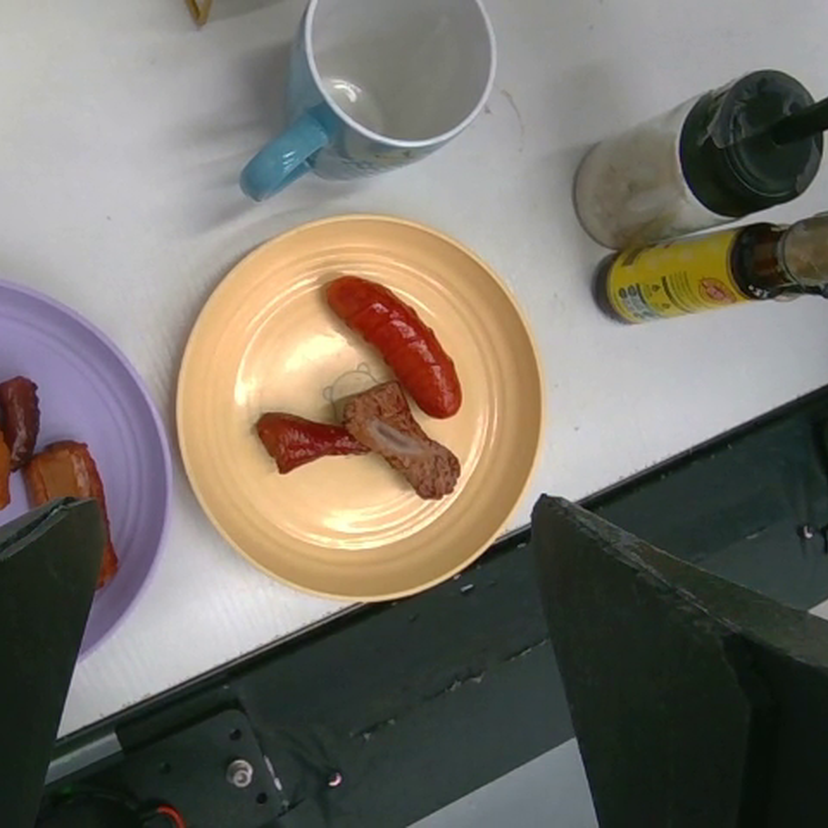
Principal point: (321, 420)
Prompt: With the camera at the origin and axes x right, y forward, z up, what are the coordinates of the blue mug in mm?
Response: (35, 362, 176)

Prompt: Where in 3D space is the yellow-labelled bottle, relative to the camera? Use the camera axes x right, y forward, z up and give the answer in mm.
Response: (198, 339, 72)

